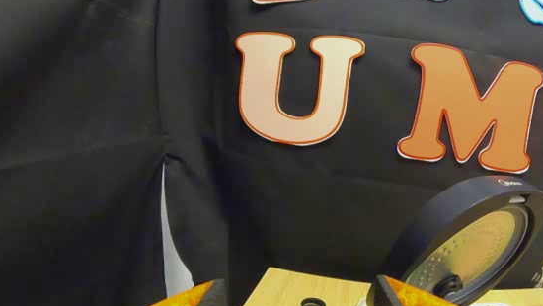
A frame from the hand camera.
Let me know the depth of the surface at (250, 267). 102.3 centimetres
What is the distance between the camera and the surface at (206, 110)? 94.8 centimetres
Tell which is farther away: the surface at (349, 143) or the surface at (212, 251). The surface at (212, 251)
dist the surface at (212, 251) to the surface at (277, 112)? 61.2 centimetres
